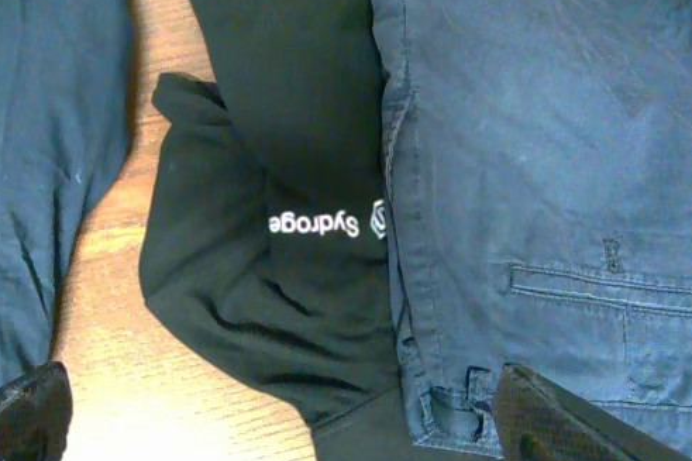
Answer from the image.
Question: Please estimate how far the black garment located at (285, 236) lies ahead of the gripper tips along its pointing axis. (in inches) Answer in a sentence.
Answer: Along the tool axis, the black garment located at (285, 236) sits beyond the tool tip by 6.4 in.

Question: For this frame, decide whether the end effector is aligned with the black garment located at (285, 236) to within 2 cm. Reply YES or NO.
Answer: NO

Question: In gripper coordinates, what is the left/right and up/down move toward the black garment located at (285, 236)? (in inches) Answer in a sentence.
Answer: Move the gripper 0.1 in to the right and 1.5 in down.

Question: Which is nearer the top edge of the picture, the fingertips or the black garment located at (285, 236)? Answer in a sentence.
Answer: The black garment located at (285, 236) is nearer the top of the picture than the fingertips.

